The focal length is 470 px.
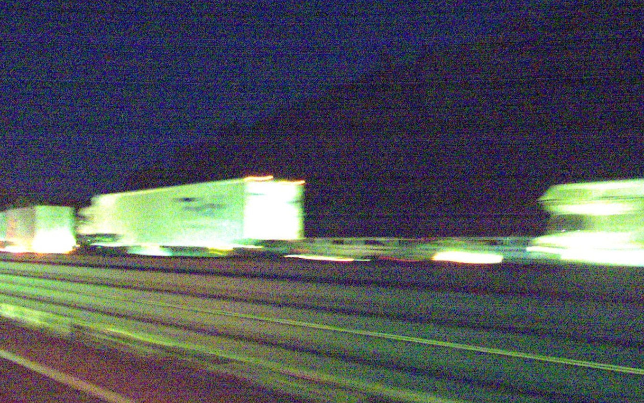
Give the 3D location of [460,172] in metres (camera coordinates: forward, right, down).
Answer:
(72.46, 20.18, -4.04)

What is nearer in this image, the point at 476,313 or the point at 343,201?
the point at 476,313

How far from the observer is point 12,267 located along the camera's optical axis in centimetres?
648

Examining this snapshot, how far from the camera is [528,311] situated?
2.57 meters

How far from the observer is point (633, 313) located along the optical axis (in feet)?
7.57

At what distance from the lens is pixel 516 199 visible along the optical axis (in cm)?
7121

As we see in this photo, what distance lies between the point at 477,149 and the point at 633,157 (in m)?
18.7

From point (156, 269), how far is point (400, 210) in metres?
61.8

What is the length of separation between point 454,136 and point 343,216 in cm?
1828

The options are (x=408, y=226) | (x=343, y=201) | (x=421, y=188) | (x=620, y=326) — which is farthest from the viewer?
(x=421, y=188)

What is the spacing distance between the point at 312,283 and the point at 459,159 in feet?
226

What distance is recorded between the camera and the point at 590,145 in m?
68.9

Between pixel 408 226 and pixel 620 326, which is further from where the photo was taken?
pixel 408 226

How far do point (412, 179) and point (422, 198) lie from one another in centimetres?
826

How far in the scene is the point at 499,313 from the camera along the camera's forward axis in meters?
2.69

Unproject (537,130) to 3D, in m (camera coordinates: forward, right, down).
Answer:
(68.92, 29.35, -9.26)

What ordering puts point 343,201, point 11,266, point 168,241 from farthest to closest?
point 343,201 → point 168,241 → point 11,266

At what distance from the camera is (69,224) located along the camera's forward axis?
35.6 metres

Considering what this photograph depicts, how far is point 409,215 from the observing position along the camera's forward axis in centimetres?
6529

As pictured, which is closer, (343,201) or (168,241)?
(168,241)

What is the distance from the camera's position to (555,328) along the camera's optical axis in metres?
2.51

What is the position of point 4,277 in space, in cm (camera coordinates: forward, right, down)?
(675, -486, 112)

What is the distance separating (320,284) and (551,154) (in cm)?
8049
